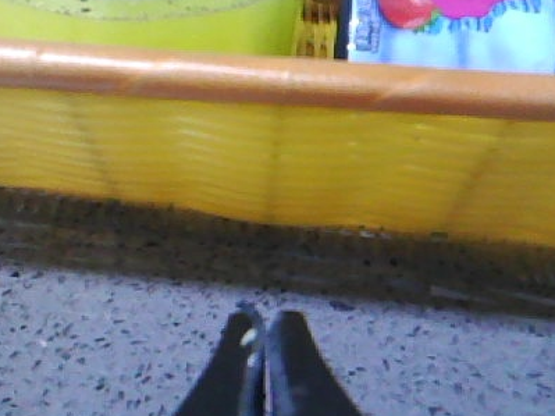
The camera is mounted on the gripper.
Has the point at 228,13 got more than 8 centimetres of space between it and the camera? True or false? True.
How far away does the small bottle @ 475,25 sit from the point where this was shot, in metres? The depth is 0.198 metres.
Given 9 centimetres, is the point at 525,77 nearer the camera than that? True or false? False.
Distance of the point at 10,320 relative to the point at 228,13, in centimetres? Around 9.5 centimetres.
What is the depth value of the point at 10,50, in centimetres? Depth: 12.7 centimetres.
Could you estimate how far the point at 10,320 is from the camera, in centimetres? 16.8 centimetres from the camera.
